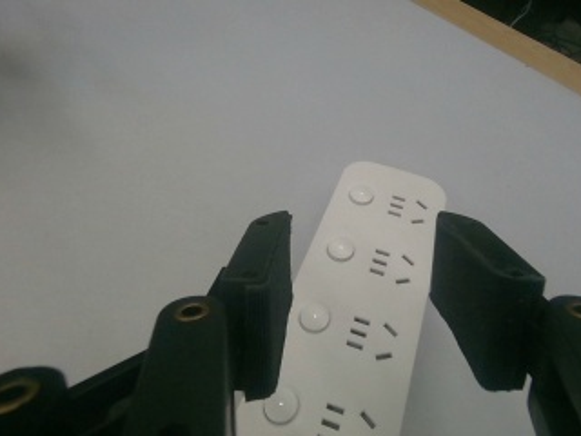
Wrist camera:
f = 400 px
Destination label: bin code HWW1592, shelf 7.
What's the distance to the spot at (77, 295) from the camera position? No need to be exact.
23 cm
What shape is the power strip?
A long rectangle with rounded corners.
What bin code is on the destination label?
The bin code is HWW1592.
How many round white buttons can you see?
Four.
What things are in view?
A white power strip on a pale surface, dark gripper fingers, and a wooden edge in the top right corner.
